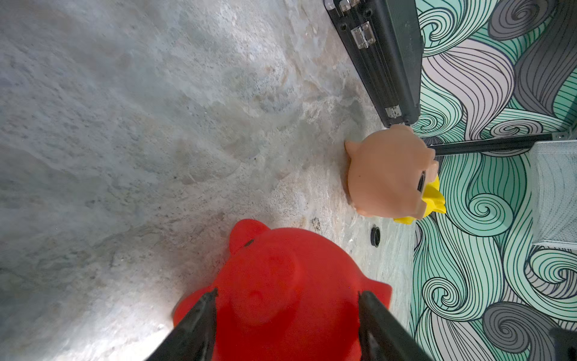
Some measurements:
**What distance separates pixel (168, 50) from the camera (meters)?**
0.130 m

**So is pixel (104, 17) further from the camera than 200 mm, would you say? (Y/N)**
N

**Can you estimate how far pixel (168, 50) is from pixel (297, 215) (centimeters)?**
17.4 cm

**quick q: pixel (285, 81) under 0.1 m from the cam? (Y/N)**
N

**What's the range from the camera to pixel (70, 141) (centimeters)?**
9.8 cm

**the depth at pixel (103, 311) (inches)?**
4.2 in

